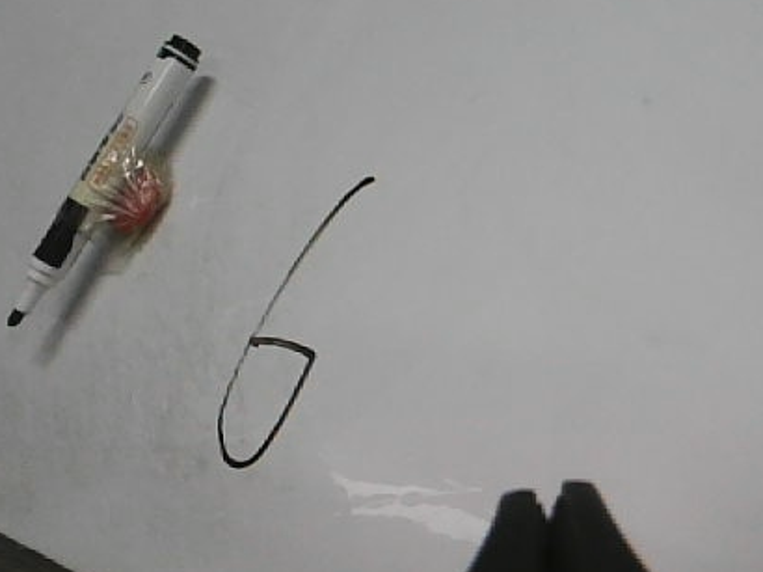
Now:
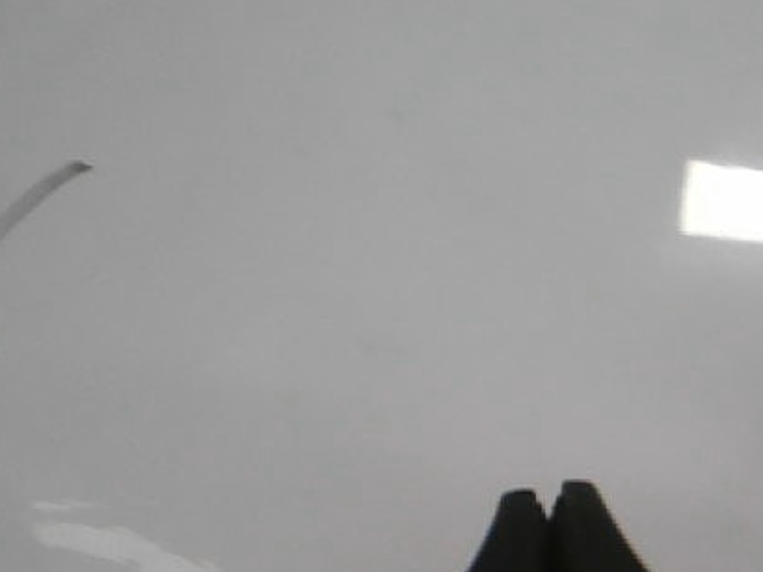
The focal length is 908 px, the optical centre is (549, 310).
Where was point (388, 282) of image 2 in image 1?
[658, 262]
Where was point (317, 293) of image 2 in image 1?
[591, 279]
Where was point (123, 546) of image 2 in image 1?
[446, 522]
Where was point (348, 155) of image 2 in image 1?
[607, 139]
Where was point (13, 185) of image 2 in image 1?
[314, 201]
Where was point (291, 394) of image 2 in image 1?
[577, 377]
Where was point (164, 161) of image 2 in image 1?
[438, 165]
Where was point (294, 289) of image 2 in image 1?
[569, 277]
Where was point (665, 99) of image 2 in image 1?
out of view
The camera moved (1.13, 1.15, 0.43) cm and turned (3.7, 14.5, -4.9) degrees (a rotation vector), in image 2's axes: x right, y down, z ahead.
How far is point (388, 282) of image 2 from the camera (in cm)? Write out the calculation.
Same point in image 1: (658, 262)
Lens distortion: small
Corrected for the turn = (658, 262) rotated by (-3.7, -14.5, 4.9) degrees = (428, 321)
Parallax in x = 428 − 388 = 40 px
Pixels from centre = 428 − 549 = -121 px
Depth = (focal length × move right − pixels from centre × move ahead) ÷ parallax = (908 × 1.13 − (-121) × 0.43) ÷ 40 = (1026.04 − (-52.03)) ÷ 40 = 1078.07 ÷ 40 = 27.0 cm
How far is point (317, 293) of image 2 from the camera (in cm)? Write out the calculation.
Same point in image 1: (591, 279)
Lens distortion: small
Corrected for the turn = (591, 279) rotated by (-3.7, -14.5, 4.9) degrees = (359, 332)
Parallax in x = 359 − 317 = 42 px
Pixels from centre = 359 − 549 = -190 px
Depth = (focal length × move right − pixels from centre × move ahead) ÷ parallax = (908 × 1.13 − (-190) × 0.43) ÷ 42 = (1026.04 − (-81.7)) ÷ 42 = 1107.74 ÷ 42 = 26.4 cm
